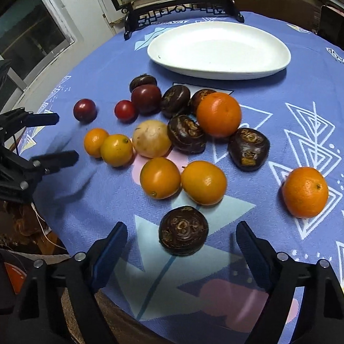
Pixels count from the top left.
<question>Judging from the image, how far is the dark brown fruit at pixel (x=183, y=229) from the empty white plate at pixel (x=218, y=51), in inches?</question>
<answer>roughly 11.7 in</answer>
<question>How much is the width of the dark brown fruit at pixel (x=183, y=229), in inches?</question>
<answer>Maybe 1.6 in.</answer>
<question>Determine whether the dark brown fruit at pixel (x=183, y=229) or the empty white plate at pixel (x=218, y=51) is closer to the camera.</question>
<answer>The dark brown fruit sits closer.</answer>
